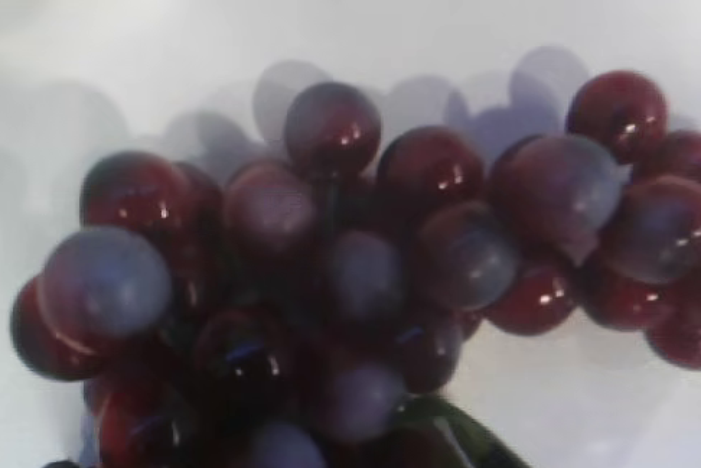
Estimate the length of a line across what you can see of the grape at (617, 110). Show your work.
True size ≈ 1.7 cm
Edges: (581, 88), (661, 137)
Size in the image = sqrt((661 - 581)^2 + (137 - 88)^2) = 94 px
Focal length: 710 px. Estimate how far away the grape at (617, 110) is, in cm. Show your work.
Distance = focal length * true size / size in the image = 710 * 1.7 / 94 = 12.8 cm
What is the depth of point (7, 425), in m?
0.154
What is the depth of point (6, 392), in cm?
15.3
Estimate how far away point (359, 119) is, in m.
0.127
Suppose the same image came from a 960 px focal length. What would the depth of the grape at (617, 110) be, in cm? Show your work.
Distance = focal length * true size / size in the image = 960 * 1.7 / 94 = 17.4 cm
